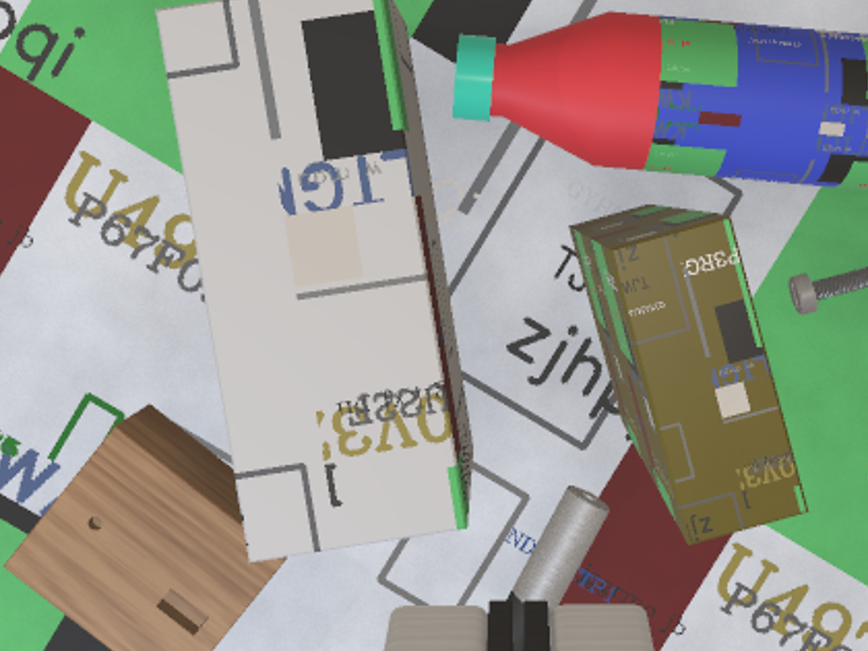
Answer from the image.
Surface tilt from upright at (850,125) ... 75 degrees
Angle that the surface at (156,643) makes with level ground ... 0 degrees
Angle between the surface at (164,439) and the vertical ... 0 degrees
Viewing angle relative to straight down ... 8 degrees
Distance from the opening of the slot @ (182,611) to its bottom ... 0.008 m
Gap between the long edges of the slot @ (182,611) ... 0.009 m
